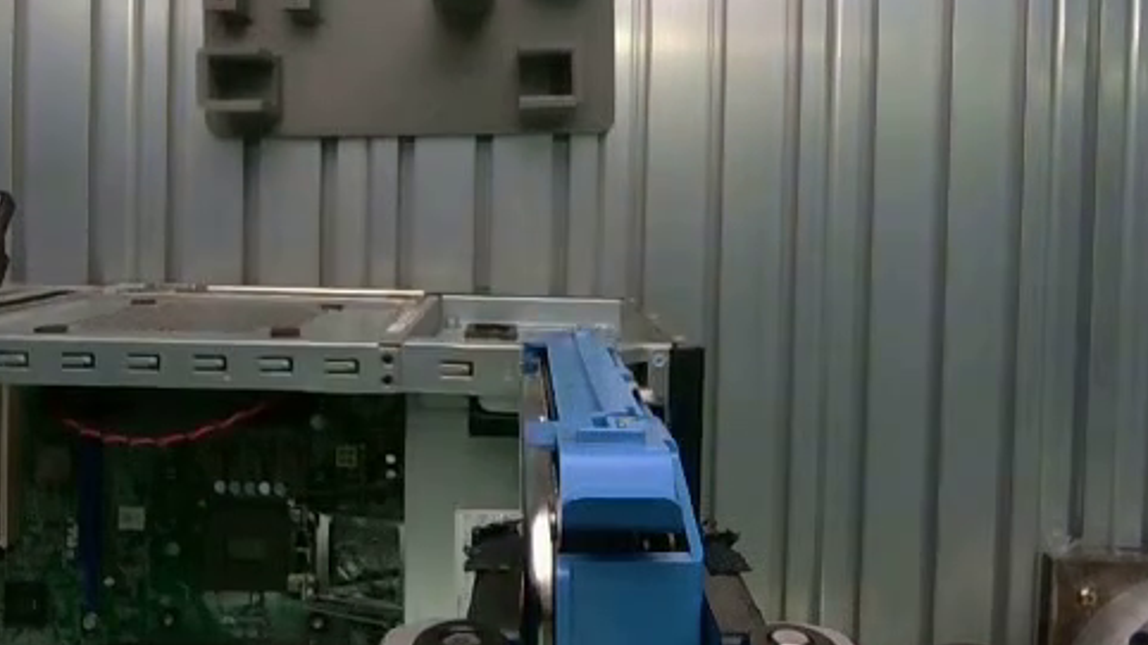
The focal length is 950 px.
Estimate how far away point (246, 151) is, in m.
0.484
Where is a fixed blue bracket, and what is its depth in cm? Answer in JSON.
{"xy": [629, 577], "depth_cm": 13.1}
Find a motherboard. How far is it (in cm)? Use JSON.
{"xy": [122, 531], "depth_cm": 46.9}
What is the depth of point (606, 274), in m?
0.488
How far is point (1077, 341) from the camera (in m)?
0.494
